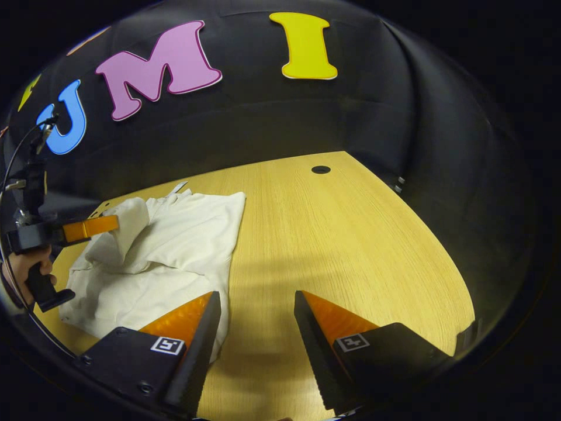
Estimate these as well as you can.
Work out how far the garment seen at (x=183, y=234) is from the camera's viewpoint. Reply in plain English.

The depth is 12.8 inches.

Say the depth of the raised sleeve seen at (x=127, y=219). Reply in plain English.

It's 10.6 inches away.

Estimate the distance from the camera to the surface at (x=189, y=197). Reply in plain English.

About 17.9 inches from the camera.

